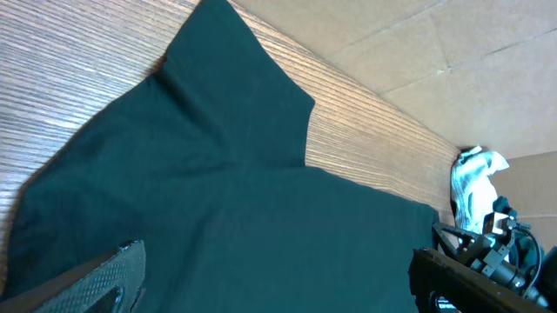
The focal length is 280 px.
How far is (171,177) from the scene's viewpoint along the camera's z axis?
216mm

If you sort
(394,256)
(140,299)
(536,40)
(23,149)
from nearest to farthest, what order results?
(23,149)
(140,299)
(536,40)
(394,256)

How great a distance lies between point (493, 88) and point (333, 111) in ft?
0.938

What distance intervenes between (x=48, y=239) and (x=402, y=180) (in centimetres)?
47.7

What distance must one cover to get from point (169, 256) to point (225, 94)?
0.476 ft

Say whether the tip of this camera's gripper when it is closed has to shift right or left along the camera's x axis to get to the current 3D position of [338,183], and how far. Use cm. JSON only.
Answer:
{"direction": "right", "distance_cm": 7.5}

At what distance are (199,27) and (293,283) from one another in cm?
26.0

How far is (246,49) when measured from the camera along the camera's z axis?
0.282 metres

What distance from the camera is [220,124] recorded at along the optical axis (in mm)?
250

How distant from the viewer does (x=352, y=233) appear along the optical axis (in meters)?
0.366

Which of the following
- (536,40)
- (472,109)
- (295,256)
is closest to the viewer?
(295,256)

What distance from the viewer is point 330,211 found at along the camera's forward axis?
1.125ft

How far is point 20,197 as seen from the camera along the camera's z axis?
159 millimetres

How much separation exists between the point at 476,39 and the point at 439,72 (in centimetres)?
7.3

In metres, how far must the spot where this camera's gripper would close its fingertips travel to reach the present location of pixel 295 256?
0.210

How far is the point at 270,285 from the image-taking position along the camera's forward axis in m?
0.264

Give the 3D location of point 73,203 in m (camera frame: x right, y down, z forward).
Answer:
(-0.126, 0.029, 0.171)

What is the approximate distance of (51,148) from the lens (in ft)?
0.561

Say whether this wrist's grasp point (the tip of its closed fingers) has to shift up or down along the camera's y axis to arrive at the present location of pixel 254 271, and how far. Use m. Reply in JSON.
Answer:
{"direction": "down", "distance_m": 0.070}

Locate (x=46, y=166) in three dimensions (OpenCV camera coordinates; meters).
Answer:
(-0.140, 0.006, 0.168)

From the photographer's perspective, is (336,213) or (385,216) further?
(385,216)

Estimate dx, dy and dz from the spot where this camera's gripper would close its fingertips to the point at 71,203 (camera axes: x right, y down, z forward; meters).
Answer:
(-0.126, -0.005, 0.076)

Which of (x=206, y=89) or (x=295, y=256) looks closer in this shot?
(x=206, y=89)

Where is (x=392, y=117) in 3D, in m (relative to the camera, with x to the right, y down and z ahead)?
(0.201, -0.070, 0.501)

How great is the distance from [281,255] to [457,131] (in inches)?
22.12

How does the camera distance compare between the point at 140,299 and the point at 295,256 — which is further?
the point at 295,256

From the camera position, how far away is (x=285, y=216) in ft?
0.956
